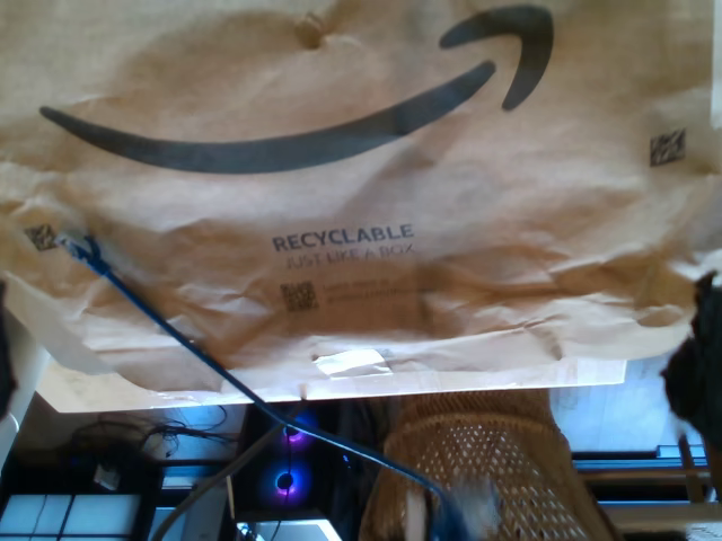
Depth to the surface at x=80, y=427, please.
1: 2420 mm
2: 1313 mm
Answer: 1: 2420 mm
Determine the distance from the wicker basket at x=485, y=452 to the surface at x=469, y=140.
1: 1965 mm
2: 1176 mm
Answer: 2: 1176 mm
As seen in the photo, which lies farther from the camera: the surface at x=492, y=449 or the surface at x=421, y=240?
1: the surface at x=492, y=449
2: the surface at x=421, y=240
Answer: 1: the surface at x=492, y=449
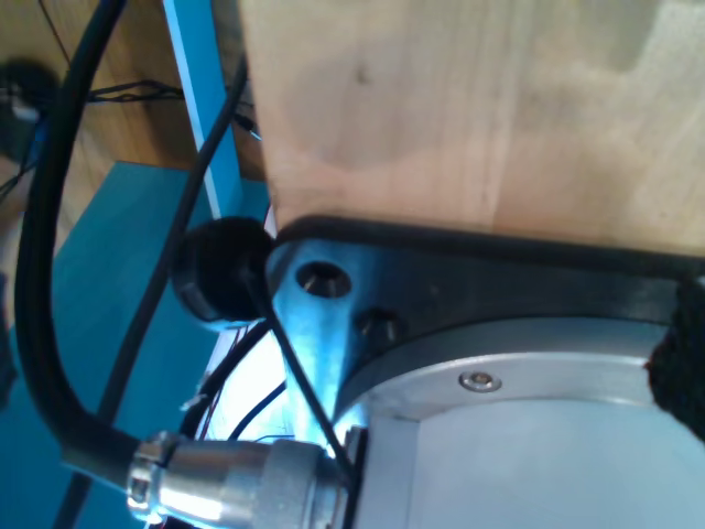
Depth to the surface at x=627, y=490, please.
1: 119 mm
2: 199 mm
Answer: 1: 119 mm
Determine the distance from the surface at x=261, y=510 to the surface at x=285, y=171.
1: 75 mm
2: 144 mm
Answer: 1: 75 mm
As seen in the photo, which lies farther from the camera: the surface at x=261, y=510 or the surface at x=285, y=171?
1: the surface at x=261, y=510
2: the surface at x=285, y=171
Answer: 1: the surface at x=261, y=510
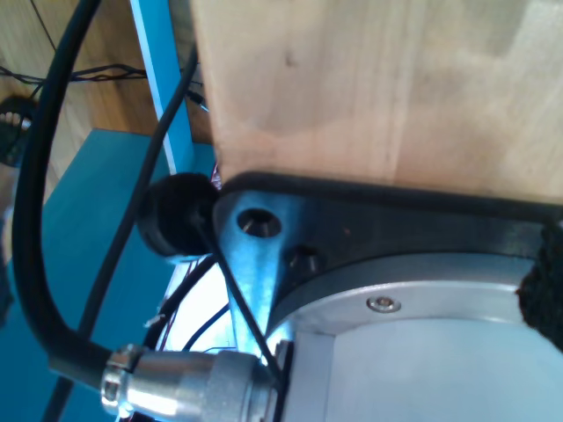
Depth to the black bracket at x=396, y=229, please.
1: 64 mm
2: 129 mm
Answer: 2: 129 mm
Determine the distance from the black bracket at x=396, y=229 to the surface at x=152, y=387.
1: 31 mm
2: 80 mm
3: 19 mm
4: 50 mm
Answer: 2: 80 mm
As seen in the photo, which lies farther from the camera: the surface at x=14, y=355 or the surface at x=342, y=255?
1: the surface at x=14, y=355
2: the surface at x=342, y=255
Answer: 1: the surface at x=14, y=355
